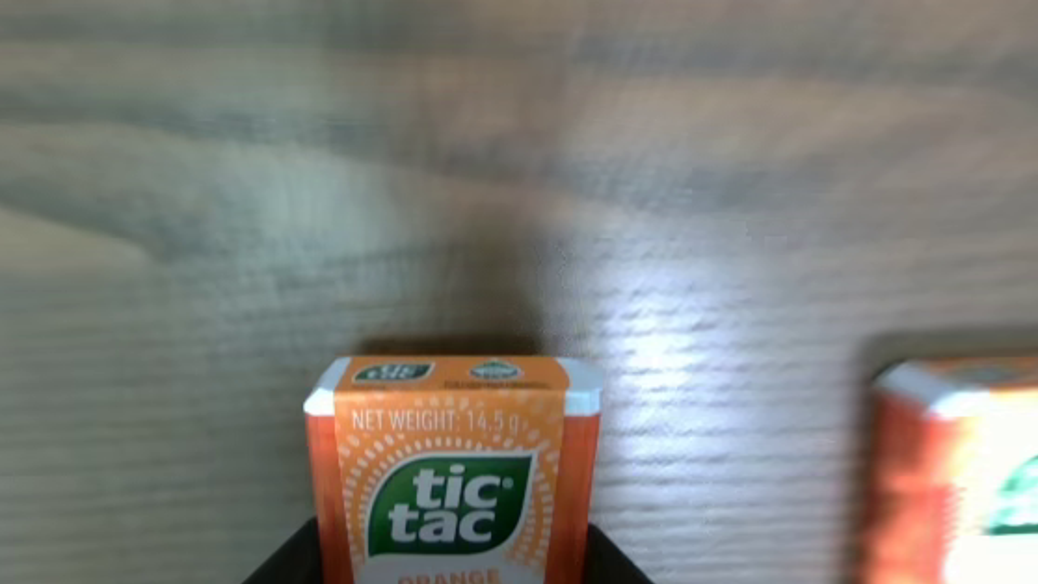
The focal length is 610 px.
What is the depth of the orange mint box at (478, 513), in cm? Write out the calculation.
True size: about 3.5 cm
Edges: (319, 513), (586, 513)
Apparent size = 586 - 319 = 267 px
Depth = focal length * true size / apparent size = 610 * 3.5 / 267 = 8.0 cm
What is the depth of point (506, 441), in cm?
7.5
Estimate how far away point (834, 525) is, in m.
0.110
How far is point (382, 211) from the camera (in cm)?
9.8
